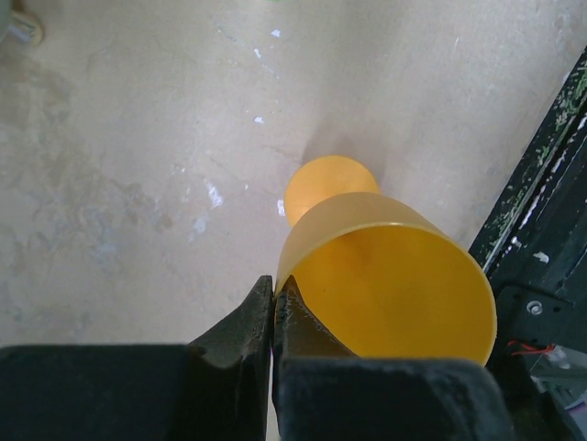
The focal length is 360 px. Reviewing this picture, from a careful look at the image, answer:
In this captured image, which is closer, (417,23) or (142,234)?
(417,23)

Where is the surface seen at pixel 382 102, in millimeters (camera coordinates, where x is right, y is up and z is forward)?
(72, 102, 301)

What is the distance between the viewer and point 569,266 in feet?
1.070

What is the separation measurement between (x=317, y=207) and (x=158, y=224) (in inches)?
9.88

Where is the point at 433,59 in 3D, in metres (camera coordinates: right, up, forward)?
(0.109, 0.132, 0.284)

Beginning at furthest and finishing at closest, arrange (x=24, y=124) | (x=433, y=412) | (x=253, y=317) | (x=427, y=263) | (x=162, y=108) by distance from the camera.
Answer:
1. (x=24, y=124)
2. (x=162, y=108)
3. (x=427, y=263)
4. (x=253, y=317)
5. (x=433, y=412)

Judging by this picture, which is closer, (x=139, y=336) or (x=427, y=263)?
(x=427, y=263)

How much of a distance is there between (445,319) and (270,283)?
0.083 metres

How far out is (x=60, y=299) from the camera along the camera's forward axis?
0.430 m

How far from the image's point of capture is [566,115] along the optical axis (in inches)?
11.34

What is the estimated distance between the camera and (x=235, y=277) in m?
0.386

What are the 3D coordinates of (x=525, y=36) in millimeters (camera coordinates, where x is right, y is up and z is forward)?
(174, 143, 271)

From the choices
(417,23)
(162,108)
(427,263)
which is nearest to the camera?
(427,263)

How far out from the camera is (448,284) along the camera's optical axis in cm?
16.0

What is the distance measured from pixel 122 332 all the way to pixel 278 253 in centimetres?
23.2

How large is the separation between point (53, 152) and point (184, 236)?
15.6 cm

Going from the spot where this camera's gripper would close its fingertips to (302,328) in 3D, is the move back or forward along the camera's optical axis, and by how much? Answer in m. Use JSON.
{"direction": "back", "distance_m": 0.059}

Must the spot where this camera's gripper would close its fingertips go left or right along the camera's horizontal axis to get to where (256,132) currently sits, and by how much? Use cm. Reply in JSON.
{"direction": "left", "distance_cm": 3.0}

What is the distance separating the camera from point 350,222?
0.127 meters

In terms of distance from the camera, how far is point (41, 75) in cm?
33.1

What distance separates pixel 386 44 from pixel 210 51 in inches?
5.81

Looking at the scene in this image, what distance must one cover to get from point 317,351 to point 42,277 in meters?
0.497

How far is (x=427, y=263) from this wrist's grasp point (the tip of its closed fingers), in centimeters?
7.5

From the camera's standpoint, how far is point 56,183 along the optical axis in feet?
1.218

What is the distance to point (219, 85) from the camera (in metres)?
0.313

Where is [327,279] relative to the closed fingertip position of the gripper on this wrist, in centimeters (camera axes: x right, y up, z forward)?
(2.5, -0.7, 5.5)

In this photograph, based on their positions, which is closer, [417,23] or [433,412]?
[433,412]
